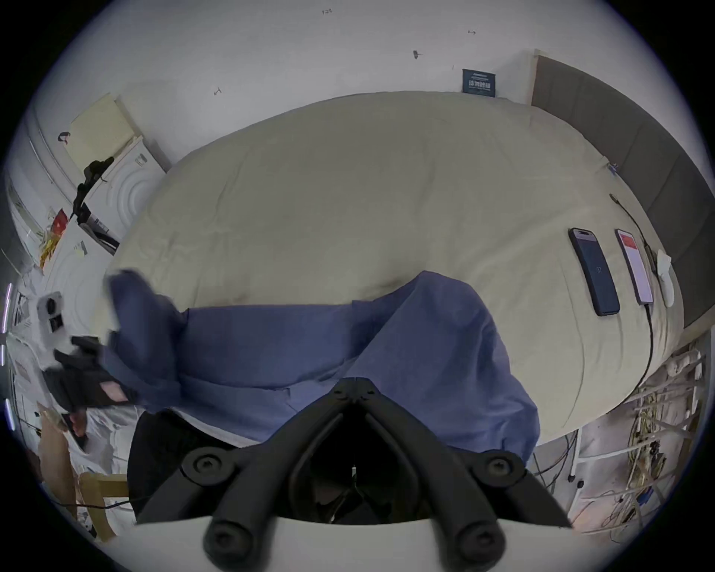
In this image, is point <517, 307> over 500 mm away from the camera?
A: Yes
B: No
B
In this image, is point <433, 266> over 100 mm away from the camera?
A: Yes
B: No
A
In this image, is point <529, 329> over 300 mm away from the camera?
A: Yes
B: No
B
In this image, is point <491, 280> over 500 mm away from the camera?
A: Yes
B: No
B
In this image, is point <412, 309> over 100 mm away from the camera?
A: Yes
B: No
A
In this image, is point <215, 200> over 700 mm away from the camera?
A: Yes
B: No
B
Please tell me the depth of point <311, 191> as seen from the camera.
A: 338 mm
B: 172 mm
A
